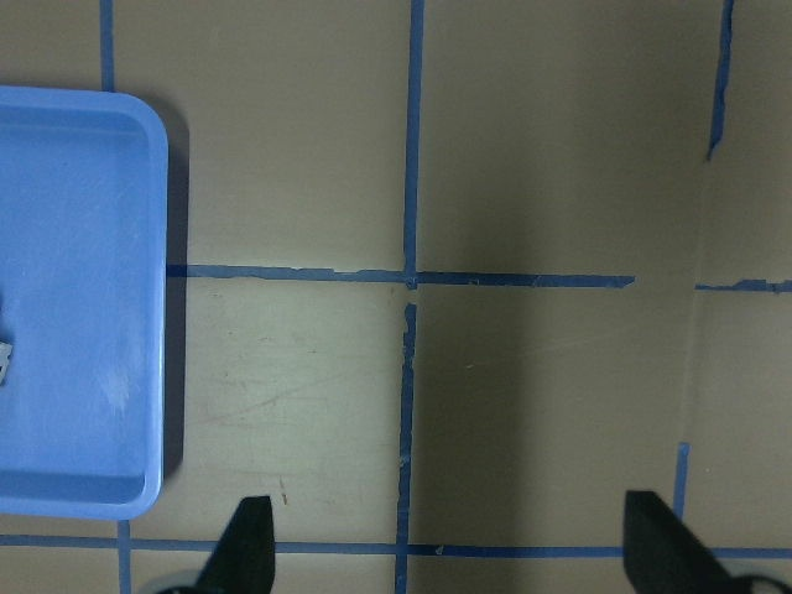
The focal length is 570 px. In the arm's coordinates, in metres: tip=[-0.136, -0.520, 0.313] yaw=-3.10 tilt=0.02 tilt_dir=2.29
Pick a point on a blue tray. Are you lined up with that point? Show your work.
Blue tray: at (83, 154)
Spot straight below the gripper: (409, 321)
Error right in the picture ≈ -0.256 m
Error up in the picture ≈ 0.137 m
Picture right, in the arm's axes = (cos(yaw), sin(yaw)) = (cos(-3.10), sin(-3.10)) = (-0.999, -0.042)
Picture up, in the arm's axes = (-sin(yaw), cos(yaw)) = (0.042, -0.999)
Move = error right × picture right + error up × picture up = -0.256 × (-0.999, -0.042) + 0.137 × (0.042, -0.999) = (0.261, -0.126) m
Goal = tip + move = (-0.136, -0.520) + (0.261, -0.126) = (0.125, -0.646) m
Distance to move = √(0.261² + (-0.126)²) = 0.290 m
Lined up (within 0.02 m)? 0.290 ≥ 0.02, so no
